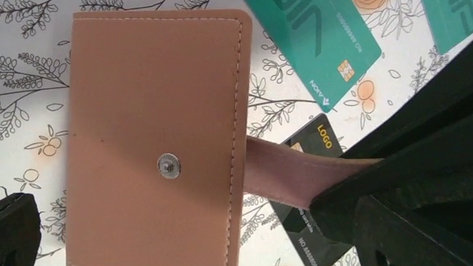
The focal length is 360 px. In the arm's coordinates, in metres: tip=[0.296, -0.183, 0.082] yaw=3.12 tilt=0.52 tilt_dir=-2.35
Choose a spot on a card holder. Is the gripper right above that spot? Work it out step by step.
Card holder: pixel (159, 163)
Where the gripper would land: (170, 183)
Error right in the picture ≈ -0.002 m
Error up in the picture ≈ 0.006 m
Picture right, in the arm's axes = (cos(yaw), sin(yaw)) = (cos(3.12), sin(3.12)) = (-1.000, 0.022)
Picture up, in the arm's axes = (-sin(yaw), cos(yaw)) = (-0.022, -1.000)
Move = error right × picture right + error up × picture up = -0.002 × (-1.000, 0.022) + 0.006 × (-0.022, -1.000) = (0.002, -0.006) m
New position = tip + move = (0.296, -0.183) + (0.002, -0.006) = (0.298, -0.189) m
Distance to move = √(0.002² + (-0.006)²) = 0.006 m
Lined up (within 0.02 m)? 0.006 < 0.02, so yes
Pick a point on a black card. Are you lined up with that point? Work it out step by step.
Black card: pixel (314, 139)
Where the gripper would land: (170, 183)
Error right in the picture ≈ 0.099 m
Error up in the picture ≈ -0.005 m, after correcting for the viewing angle (in raw pixels, the point is above the landing spot)
Picture right, in the arm's axes = (cos(yaw), sin(yaw)) = (cos(3.12), sin(3.12)) = (-1.000, 0.022)
Picture up, in the arm's axes = (-sin(yaw), cos(yaw)) = (-0.022, -1.000)
Move = error right × picture right + error up × picture up = 0.099 × (-1.000, 0.022) + (-0.005) × (-0.022, -1.000) = (-0.099, 0.007) m
New position = tip + move = (0.296, -0.183) + (-0.099, 0.007) = (0.197, -0.176) m
Distance to move = √((-0.099)² + 0.007²) = 0.099 m
Lined up (within 0.02 m)? 0.099 ≥ 0.02, so no
